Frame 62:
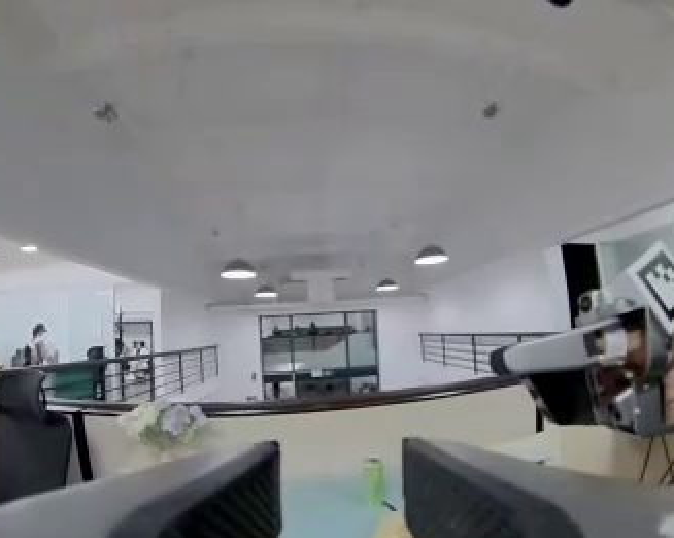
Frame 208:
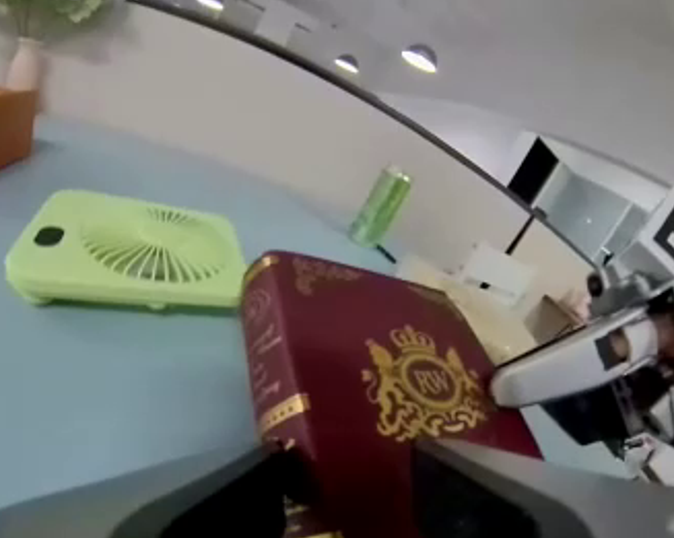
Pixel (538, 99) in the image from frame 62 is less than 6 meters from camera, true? yes
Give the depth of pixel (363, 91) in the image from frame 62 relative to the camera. 2.84 meters
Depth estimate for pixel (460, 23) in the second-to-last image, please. 2.12 meters
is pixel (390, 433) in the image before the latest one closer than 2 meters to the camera yes
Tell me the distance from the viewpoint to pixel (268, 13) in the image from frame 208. 4.86 meters
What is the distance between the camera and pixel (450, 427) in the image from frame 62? 1.02 meters
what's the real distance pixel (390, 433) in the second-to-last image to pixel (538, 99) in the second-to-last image 3.68 meters
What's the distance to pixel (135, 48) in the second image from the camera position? 0.44 meters
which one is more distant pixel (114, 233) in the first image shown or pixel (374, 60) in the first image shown pixel (114, 233) in the first image shown
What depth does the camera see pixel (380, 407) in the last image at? 0.12 meters
